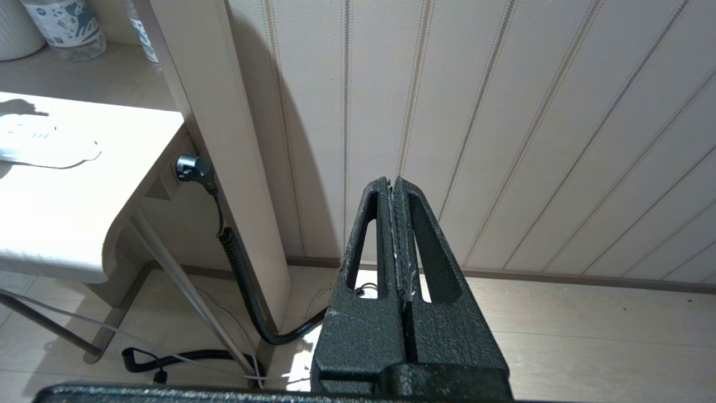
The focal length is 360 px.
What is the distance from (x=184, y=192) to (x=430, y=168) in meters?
0.611

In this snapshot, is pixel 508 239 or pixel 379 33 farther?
pixel 508 239

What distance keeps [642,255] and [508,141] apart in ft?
2.097

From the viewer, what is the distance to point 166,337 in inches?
40.91

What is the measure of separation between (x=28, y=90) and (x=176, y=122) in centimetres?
24.0

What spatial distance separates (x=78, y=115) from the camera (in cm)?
45.8

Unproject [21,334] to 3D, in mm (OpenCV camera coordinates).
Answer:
(-987, 384, 1045)

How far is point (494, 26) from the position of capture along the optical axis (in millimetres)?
584

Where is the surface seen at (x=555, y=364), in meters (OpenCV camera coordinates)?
(0.554, 0.454, 1.009)

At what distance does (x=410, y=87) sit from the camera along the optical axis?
0.679 metres

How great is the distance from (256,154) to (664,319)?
1.293 m

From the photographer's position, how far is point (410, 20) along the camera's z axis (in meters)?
0.588

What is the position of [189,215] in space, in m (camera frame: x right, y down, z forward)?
(-0.457, 0.032, 0.969)

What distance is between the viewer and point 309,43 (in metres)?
0.629

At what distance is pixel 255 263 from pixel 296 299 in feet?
1.414

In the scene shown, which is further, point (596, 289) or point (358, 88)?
point (596, 289)

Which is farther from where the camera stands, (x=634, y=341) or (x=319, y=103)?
(x=634, y=341)

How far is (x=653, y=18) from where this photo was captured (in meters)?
0.560

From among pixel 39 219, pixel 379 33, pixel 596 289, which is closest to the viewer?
pixel 39 219

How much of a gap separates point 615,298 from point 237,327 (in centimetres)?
118.6

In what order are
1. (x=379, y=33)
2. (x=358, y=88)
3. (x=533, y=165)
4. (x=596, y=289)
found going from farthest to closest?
(x=596, y=289), (x=533, y=165), (x=358, y=88), (x=379, y=33)

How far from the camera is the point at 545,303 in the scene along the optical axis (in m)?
1.124

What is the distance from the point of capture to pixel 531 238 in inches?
39.46
